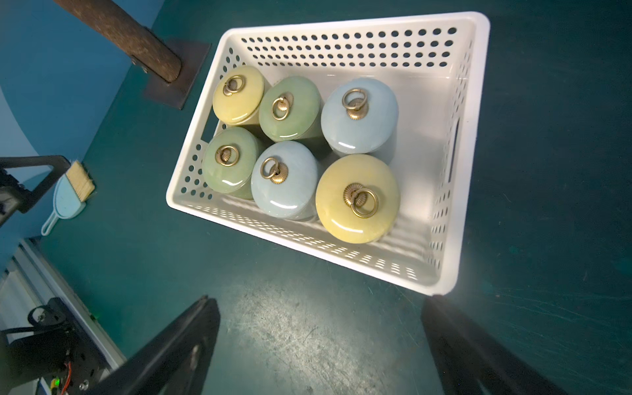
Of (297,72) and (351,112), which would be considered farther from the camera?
(297,72)

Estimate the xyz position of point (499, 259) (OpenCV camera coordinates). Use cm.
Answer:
(19.8, 7.1, 23.8)

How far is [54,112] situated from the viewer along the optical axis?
469mm

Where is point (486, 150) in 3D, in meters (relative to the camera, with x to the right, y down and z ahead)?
(0.204, -0.043, 0.265)

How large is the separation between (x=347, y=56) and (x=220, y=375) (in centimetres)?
45.0

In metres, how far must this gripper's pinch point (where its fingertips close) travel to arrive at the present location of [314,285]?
0.211

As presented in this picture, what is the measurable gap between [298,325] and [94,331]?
0.382m

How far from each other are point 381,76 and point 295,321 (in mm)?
343

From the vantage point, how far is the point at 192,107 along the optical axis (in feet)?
1.454

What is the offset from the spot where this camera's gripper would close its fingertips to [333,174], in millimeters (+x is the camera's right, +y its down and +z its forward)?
(18, -65, 129)

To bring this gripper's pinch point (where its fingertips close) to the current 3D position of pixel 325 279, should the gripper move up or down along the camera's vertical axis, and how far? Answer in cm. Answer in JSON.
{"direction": "down", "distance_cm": 6.0}

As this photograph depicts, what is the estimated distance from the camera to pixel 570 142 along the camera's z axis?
24.0 cm

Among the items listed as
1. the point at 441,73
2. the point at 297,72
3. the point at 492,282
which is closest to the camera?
the point at 492,282

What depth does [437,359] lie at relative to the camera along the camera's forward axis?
0.084 m

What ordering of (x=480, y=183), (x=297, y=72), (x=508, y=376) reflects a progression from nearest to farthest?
(x=508, y=376) → (x=480, y=183) → (x=297, y=72)

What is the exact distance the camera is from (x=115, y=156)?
487mm

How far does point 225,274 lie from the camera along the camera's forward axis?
0.338 metres

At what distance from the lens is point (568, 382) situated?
20.3cm

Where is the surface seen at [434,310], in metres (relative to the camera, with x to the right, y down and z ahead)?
(0.046, 0.044, 0.086)

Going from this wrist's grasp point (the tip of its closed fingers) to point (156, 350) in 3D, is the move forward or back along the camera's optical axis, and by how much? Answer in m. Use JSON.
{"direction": "back", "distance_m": 0.032}

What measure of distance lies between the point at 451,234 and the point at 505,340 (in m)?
0.133

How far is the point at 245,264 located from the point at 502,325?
316 mm

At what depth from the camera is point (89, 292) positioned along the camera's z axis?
1.375ft

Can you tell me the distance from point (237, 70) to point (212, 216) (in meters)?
0.179

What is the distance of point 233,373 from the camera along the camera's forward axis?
0.302 m

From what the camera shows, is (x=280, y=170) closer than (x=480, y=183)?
Yes

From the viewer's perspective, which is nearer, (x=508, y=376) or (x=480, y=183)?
(x=508, y=376)
